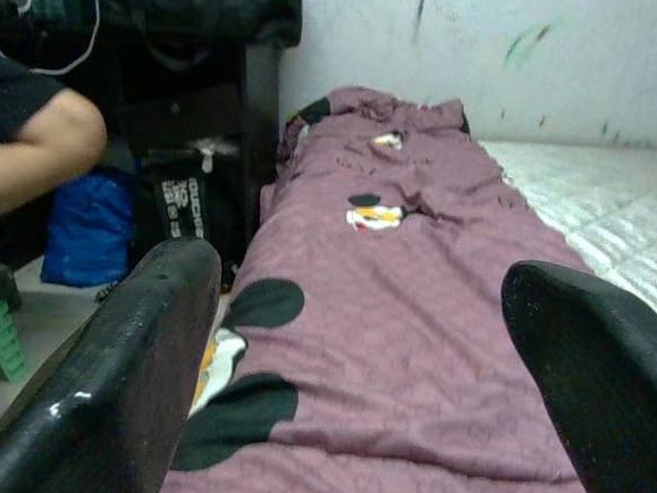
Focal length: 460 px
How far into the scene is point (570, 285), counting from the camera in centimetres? 7.8 cm
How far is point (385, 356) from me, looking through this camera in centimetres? 38.4 cm
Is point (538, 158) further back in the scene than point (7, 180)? yes
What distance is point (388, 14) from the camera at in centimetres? 129.8 cm
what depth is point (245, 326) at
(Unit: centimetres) 43.6 cm
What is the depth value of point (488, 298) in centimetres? 47.5 cm
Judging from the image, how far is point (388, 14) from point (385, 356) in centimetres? 119.0 cm
